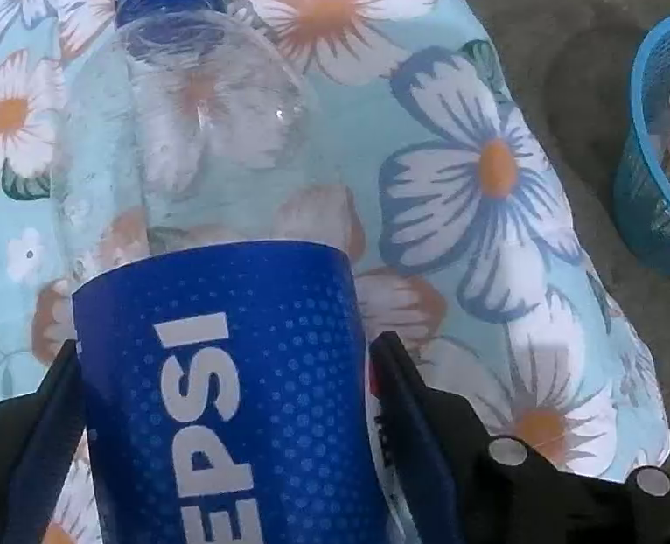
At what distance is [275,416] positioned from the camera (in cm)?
8.4

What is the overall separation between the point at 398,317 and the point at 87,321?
79mm

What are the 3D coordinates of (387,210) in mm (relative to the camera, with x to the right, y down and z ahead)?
(14, -17, 146)

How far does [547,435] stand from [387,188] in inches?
3.16

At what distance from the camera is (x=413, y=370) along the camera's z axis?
0.338ft

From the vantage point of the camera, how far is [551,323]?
0.136 meters

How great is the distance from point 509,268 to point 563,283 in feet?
0.055

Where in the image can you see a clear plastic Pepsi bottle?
(232, 382)

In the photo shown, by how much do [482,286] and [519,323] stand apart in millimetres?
14

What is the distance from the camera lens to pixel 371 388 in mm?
103

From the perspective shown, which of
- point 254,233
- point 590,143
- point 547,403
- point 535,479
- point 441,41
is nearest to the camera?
point 535,479

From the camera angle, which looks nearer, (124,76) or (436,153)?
(124,76)

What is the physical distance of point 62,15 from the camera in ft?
0.608

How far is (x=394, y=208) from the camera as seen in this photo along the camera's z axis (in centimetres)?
14.6

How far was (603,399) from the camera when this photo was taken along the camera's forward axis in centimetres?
13.5

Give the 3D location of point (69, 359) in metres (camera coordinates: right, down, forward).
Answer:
(-0.052, 0.018, 0.097)

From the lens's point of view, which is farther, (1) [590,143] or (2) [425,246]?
(1) [590,143]

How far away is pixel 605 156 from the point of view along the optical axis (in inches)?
24.24
